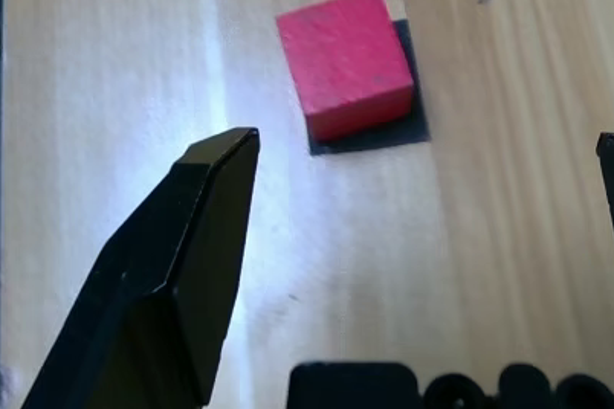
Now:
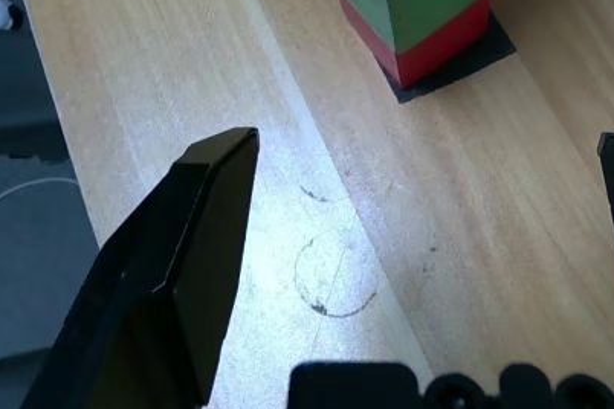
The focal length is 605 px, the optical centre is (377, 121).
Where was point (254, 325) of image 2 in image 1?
hidden
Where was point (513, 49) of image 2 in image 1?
[430, 139]
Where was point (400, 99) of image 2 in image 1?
[315, 153]
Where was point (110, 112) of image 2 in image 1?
[55, 79]
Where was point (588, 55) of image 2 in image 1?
[493, 167]
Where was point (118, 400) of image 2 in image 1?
on the gripper
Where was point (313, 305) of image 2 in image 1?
hidden
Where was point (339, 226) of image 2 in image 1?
hidden
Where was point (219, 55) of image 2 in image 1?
[169, 58]
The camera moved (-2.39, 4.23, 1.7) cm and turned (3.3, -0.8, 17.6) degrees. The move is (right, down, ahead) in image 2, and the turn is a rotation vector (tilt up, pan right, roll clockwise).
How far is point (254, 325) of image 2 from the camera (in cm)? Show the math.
Match in image 1: hidden, so can't triangulate
Depth ≈ 20.8 cm
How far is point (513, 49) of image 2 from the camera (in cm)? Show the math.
Match in image 1: (430, 139)
Lens distortion: small
Without the rotation = (430, 139) rotated by (-3.3, 0.8, -17.6) degrees = (447, 155)
Parallax in y = 155 - 49 = 106 px
Pixels from centre = 155 - 121 = 34 px
Depth = (focal length · move down - pixels from centre · move ahead) / parallax = (605 · 4.23 - 34 · 1.7) / 106 = (2559.15 - 57.8) / 106 = 2501.35 / 106 = 23.6 cm
